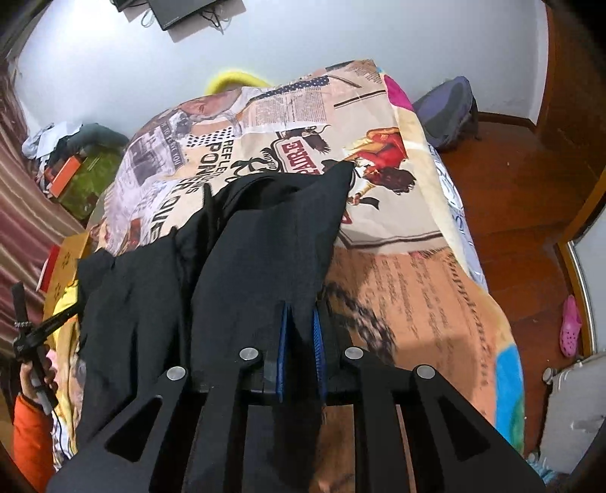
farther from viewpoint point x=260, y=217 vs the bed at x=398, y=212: The bed at x=398, y=212.
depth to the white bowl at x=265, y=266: No white bowl in view.
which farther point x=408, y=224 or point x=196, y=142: Point x=196, y=142.
